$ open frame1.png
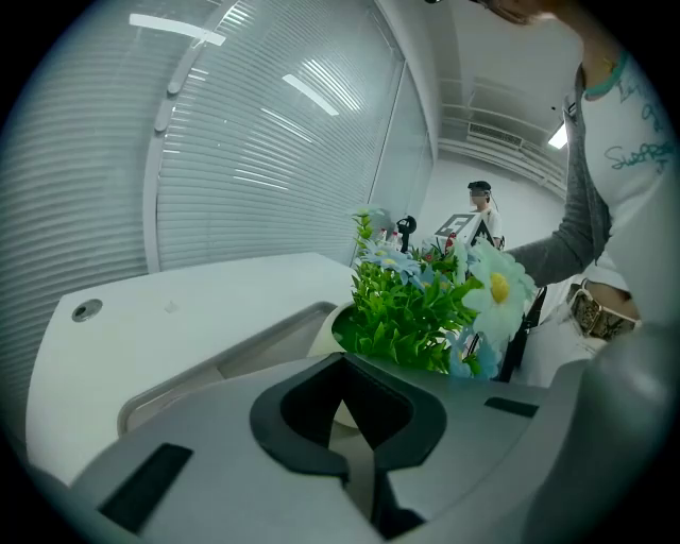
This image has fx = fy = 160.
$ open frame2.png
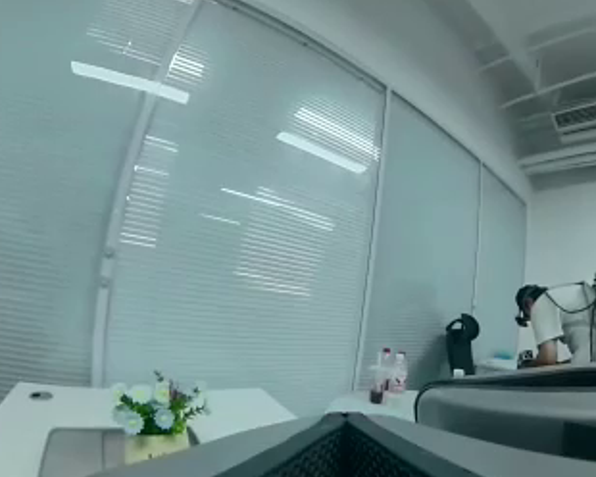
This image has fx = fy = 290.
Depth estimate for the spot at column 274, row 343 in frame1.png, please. 0.6 ft
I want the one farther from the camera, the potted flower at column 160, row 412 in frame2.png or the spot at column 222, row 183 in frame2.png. The spot at column 222, row 183 in frame2.png
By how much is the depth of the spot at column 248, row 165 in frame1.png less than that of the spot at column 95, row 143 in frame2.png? 1.6 ft
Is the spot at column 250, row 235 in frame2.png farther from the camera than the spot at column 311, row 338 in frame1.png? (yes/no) Yes
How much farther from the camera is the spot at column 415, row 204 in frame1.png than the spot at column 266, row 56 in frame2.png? 3.2 ft
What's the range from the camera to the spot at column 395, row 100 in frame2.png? 5.4 ft
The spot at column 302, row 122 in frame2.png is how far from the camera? 4.3 ft
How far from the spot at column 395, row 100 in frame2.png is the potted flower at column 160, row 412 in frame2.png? 6.1 ft
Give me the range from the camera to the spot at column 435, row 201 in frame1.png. 8.5 ft
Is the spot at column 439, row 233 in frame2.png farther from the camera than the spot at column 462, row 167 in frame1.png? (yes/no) No
